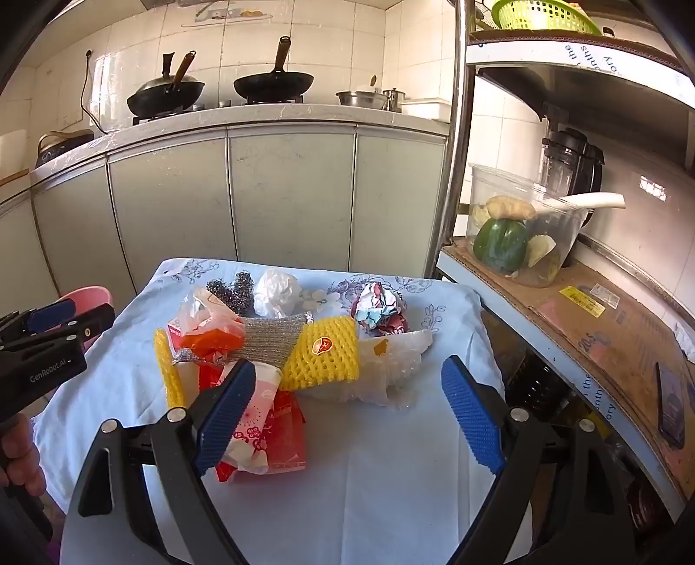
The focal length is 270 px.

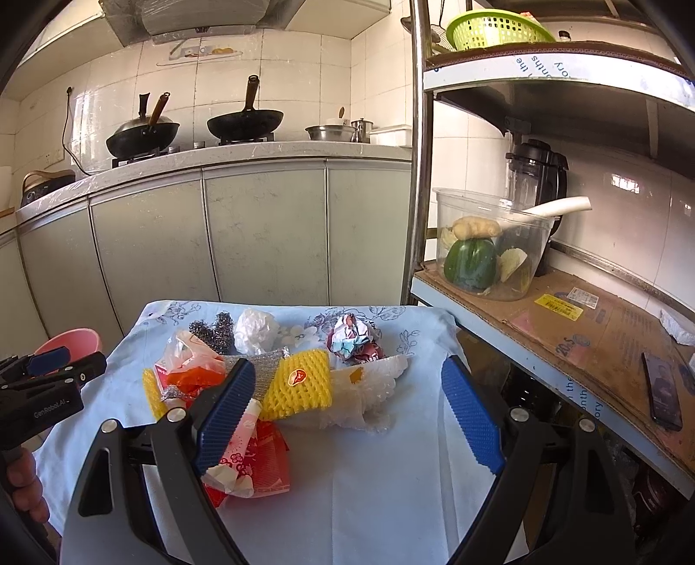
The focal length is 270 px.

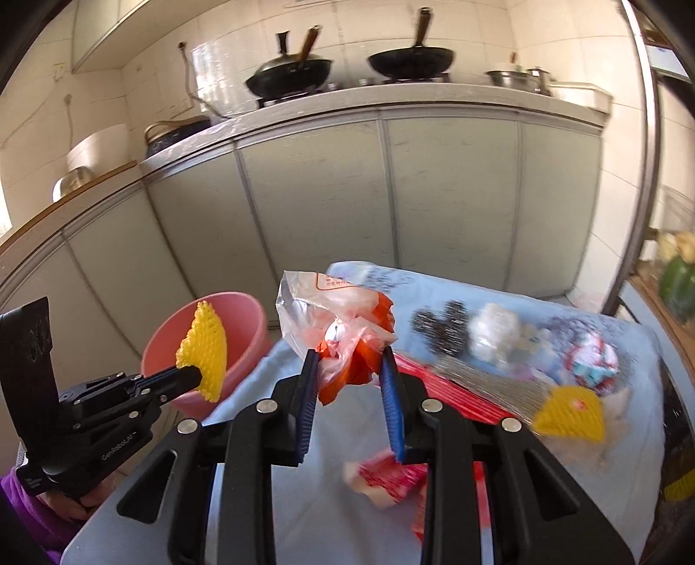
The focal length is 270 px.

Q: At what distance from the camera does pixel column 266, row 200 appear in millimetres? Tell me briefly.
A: It's about 713 mm away.
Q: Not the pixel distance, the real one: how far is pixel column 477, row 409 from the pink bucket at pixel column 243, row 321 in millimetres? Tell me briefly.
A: About 391 mm apart.
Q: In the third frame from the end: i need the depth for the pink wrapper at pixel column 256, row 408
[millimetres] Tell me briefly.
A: About 151 mm.
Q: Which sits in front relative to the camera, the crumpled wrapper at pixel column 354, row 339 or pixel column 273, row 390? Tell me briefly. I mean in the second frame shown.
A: Pixel column 273, row 390 sits closer.
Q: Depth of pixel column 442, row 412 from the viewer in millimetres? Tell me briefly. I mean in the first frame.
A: About 225 mm from the camera.
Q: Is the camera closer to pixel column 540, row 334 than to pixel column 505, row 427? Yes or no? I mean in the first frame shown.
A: No.
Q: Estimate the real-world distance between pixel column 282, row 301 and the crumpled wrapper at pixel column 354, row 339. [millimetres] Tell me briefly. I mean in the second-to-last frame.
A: roughly 675 mm
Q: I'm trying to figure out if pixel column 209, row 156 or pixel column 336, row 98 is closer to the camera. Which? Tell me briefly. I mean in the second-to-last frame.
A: Pixel column 209, row 156, it seems.
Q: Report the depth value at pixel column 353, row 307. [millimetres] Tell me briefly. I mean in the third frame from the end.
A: 333 mm.
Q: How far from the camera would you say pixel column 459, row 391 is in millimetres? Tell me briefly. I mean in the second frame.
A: Approximately 95 mm.
